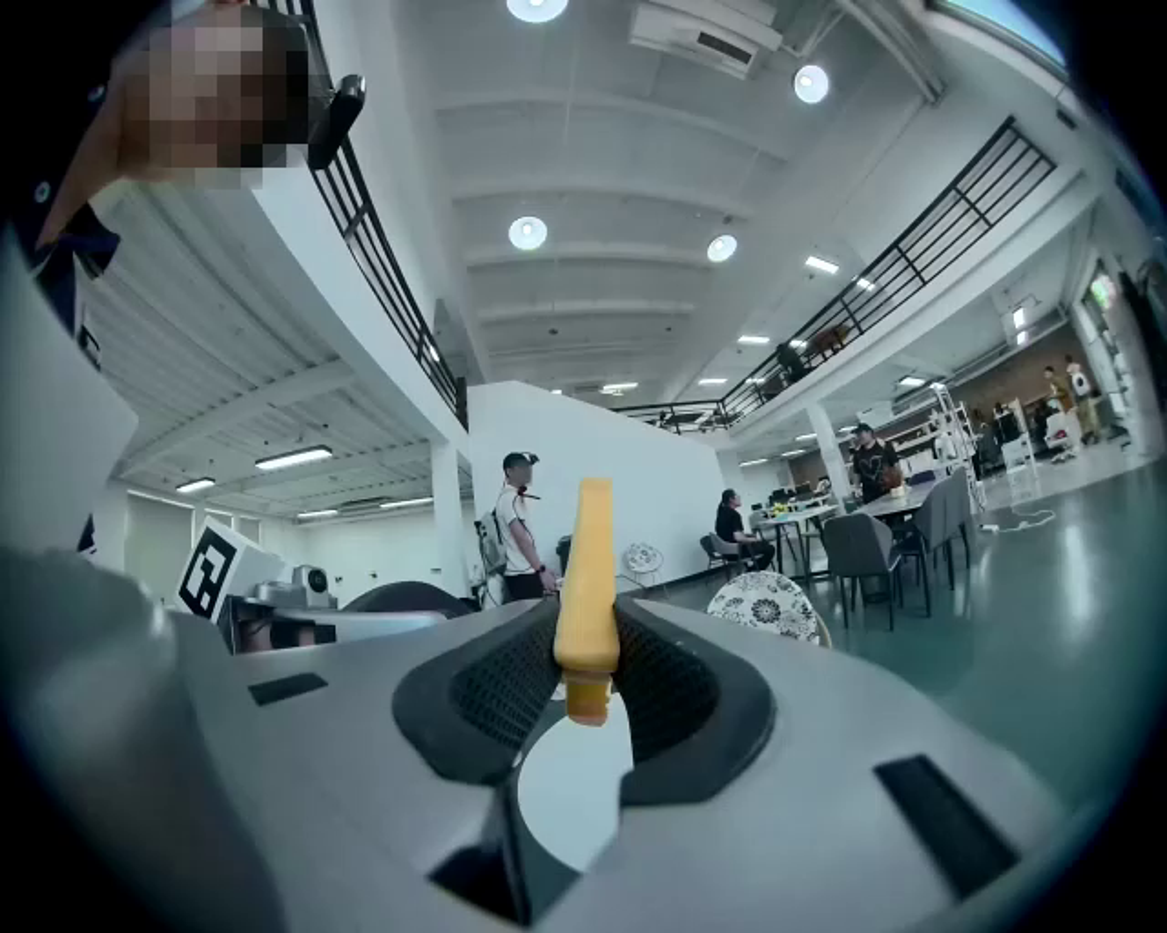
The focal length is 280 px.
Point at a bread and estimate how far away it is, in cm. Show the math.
Pixel: (588, 574)
Edges: (560, 602), (613, 602)
Span in pixels = 613 - 560 = 53 px
Actual span ≈ 2.1 cm
Depth = focal length * actual span / span in pixels = 280 * 2.1 / 53 = 11.1 cm
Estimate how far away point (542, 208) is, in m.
3.152
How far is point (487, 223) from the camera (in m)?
3.158
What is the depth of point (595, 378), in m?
6.752
